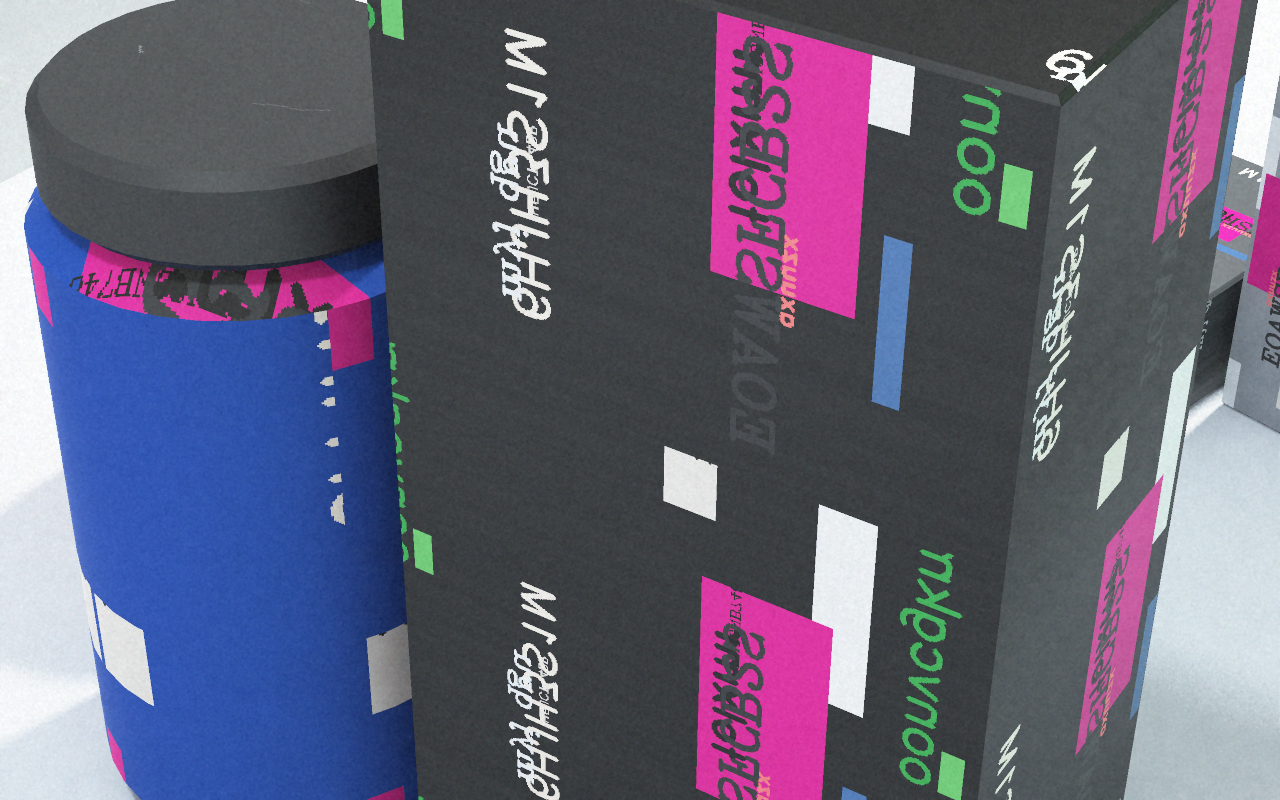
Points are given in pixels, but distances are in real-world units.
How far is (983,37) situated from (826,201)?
24mm

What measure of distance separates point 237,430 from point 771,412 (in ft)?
0.286

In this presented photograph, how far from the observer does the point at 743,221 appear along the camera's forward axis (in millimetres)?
256

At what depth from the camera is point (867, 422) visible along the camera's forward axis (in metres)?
0.260

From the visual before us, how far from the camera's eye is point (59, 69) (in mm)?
326

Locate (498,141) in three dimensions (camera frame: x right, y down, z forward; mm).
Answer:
(-16, -30, 271)

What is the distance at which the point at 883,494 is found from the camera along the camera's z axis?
26.4 centimetres

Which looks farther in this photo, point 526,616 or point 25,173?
point 25,173

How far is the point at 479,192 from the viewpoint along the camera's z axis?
0.277 metres

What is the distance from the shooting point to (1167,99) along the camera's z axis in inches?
10.07

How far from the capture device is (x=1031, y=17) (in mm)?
242

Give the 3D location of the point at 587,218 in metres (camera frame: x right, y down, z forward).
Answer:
(-0.006, -0.021, 0.269)

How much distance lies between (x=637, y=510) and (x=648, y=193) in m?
0.045

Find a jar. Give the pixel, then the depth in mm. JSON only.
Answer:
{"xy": [227, 395], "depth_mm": 316}

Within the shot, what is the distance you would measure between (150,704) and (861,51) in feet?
0.569

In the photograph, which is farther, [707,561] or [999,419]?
[707,561]

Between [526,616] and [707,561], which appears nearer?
[707,561]

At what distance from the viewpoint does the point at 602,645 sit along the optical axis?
304 millimetres
